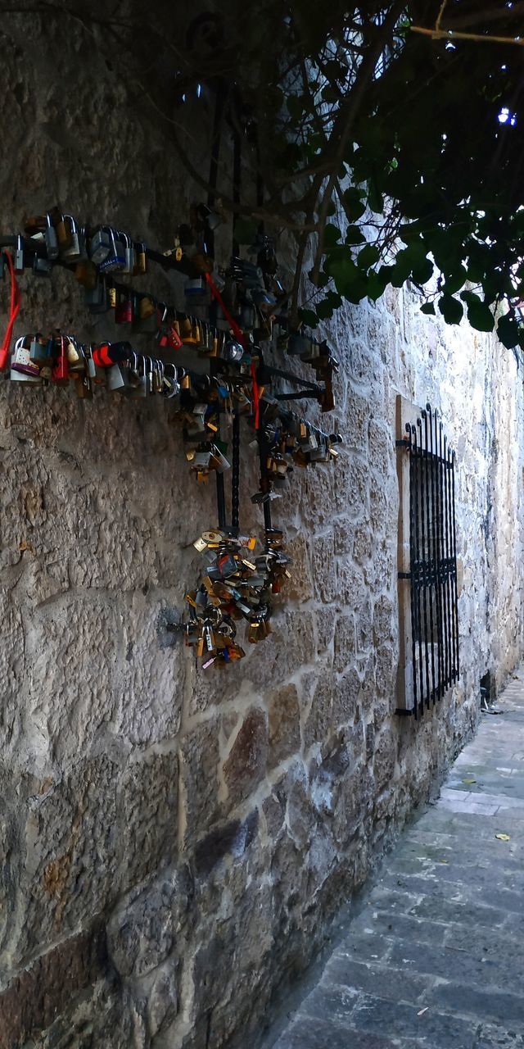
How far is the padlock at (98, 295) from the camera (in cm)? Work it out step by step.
Edges: (98, 277), (105, 312)
Real span ≈ 6.3 cm
Apparent span = √((105 - 98)² + (312 - 277)²) = 36 px
Focal length ≈ 840 px
Depth = focal length · real span / apparent span = 840 · 6.3 / 36 = 147.0 cm
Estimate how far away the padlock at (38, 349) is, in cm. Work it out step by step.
Edges: (39, 333), (39, 370)
Real span ≈ 5.7 cm
Apparent span = 370 - 333 = 37 px
Depth = focal length · real span / apparent span = 840 · 5.7 / 37 = 129.4 cm
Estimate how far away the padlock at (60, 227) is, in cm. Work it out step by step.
Edges: (53, 207), (66, 252)
Real span ≈ 7.7 cm
Apparent span = √((66 - 53)² + (252 - 207)²) = 47 px
Depth = focal length · real span / apparent span = 840 · 7.7 / 47 = 137.6 cm
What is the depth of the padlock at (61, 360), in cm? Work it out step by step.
Edges: (60, 335), (60, 384)
Real span ≈ 7.8 cm
Apparent span = 384 - 335 = 49 px
Depth = focal length · real span / apparent span = 840 · 7.8 / 49 = 133.7 cm
